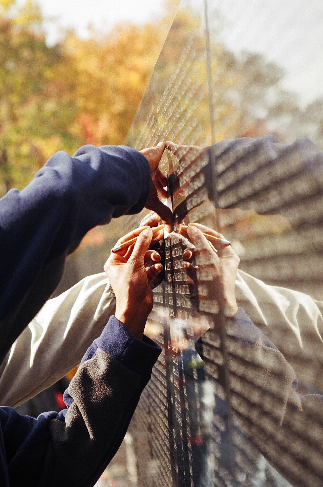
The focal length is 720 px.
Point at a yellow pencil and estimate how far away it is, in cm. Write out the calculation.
Location: (134, 239)
Endpoints: (111, 251), (163, 225)
Size in the image = √((163 − 111)² + (251 − 225)²) = 58 px
Physical size ≈ 9.0 cm
Depth = focal length × physical size / size in the image = 720 × 9.0 / 58 = 111.7 cm
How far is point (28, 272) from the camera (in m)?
0.802
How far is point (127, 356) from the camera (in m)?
0.964
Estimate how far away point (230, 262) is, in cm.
77.8
